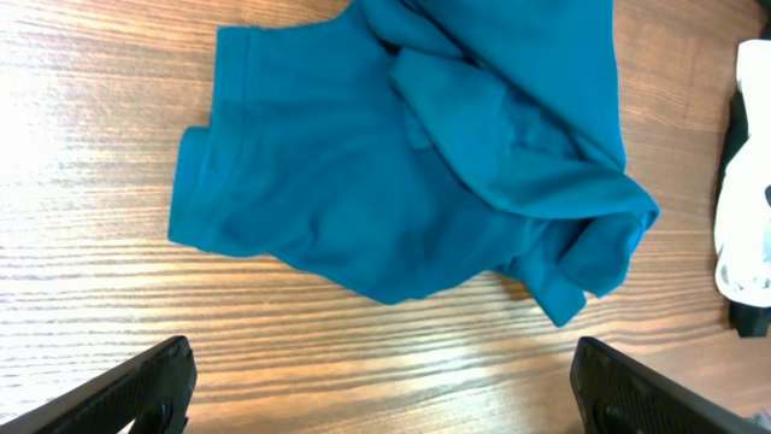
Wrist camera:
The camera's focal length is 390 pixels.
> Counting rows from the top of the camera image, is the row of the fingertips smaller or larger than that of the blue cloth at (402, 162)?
larger
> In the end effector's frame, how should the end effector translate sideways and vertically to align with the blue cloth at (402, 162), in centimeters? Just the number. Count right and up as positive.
(1.3, -2.0)
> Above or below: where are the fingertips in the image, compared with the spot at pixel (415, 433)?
above
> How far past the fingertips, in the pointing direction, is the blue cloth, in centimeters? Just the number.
21.3
